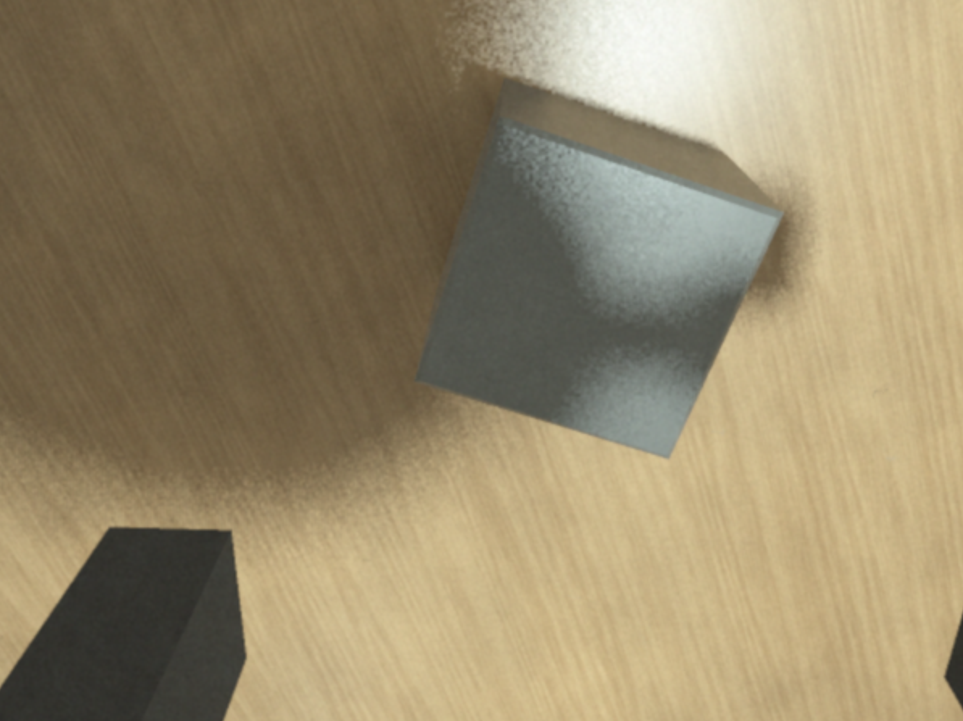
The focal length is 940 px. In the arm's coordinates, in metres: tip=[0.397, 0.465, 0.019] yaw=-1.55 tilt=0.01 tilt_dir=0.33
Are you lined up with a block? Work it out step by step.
Block: pixel (592, 271)
Going straight down, the gripper lands at: (567, 337)
Offset right in the picture ≈ 0.003 m
Offset up in the picture ≈ 0.012 m
Picture right, in the arm's axes = (cos(yaw), sin(yaw)) = (cos(-1.55), sin(-1.55)) = (0.021, -1.000)
Picture up, in the arm's axes = (-sin(yaw), cos(yaw)) = (1.000, 0.021)
Move = offset right × picture right + offset up × picture up = 0.003 × (0.021, -1.000) + 0.012 × (1.000, 0.021) = (0.012, -0.003) m
Target = tip + move = (0.397, 0.465) + (0.012, -0.003) = (0.409, 0.462) m
Distance to move = √(0.012² + (-0.003)²) = 0.012 m
Lined up (within 0.02 m)? 0.012 < 0.02, so yes
